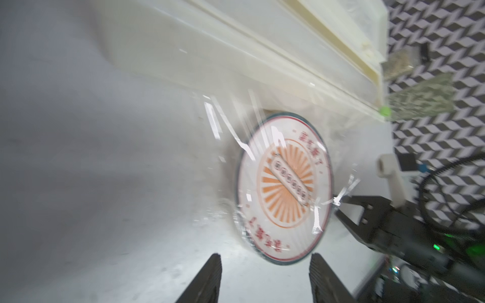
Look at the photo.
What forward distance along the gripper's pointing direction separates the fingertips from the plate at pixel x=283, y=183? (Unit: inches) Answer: 4.9 inches
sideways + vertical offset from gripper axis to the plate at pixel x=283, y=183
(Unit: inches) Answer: 1.8 inches to the right, 1.8 inches down
